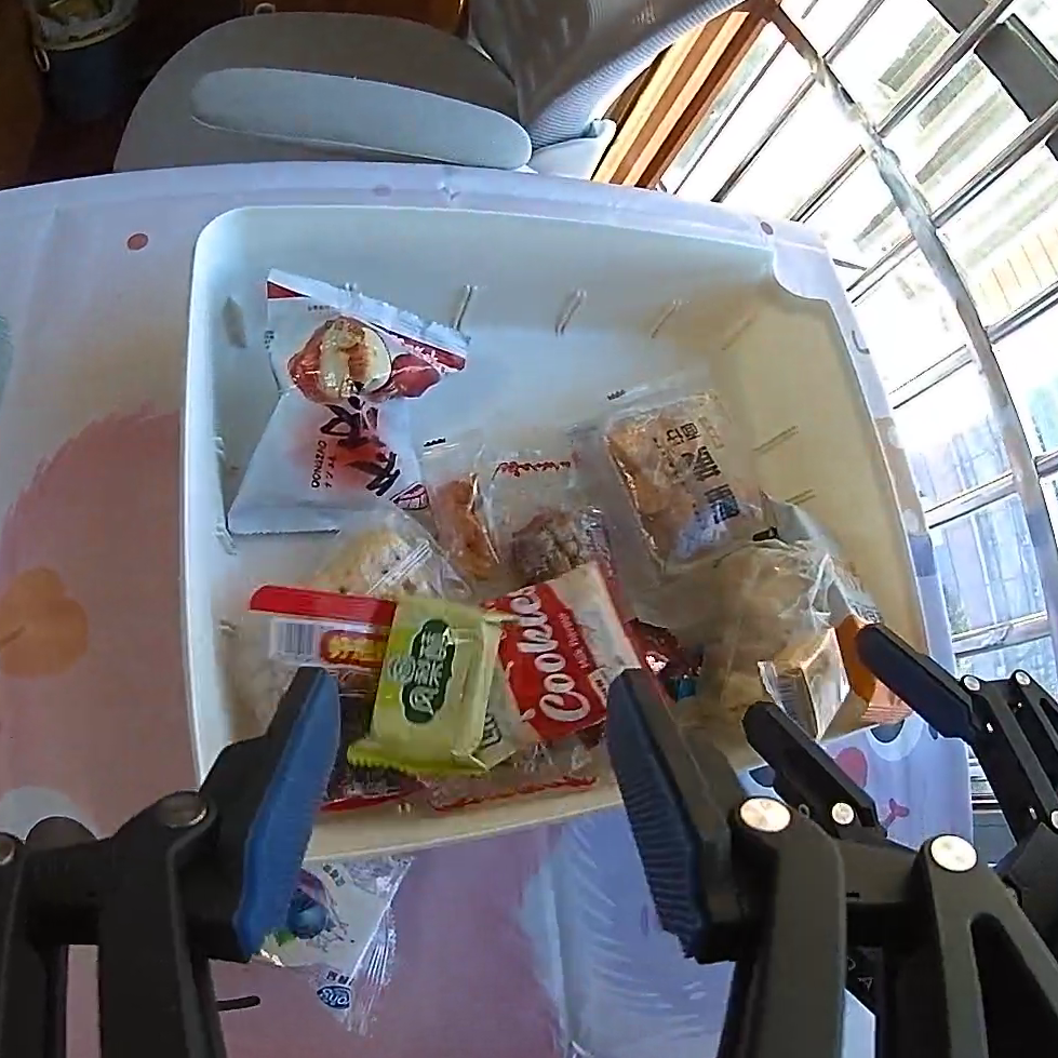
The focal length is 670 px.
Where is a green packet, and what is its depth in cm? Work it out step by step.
Pixel: (441, 656)
Edges: (414, 774), (439, 600)
Apparent size = sqrt((439 - 414)^2 + (774 - 600)^2) = 176 px
Physical size: about 6.3 cm
Distance from the camera = focal length * physical size / apparent size = 670 * 6.3 / 176 = 24.0 cm
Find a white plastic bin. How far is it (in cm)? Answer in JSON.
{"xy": [578, 310], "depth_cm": 34.3}
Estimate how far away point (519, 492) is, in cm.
30.4
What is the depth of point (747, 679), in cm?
25.4
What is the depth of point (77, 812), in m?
0.23
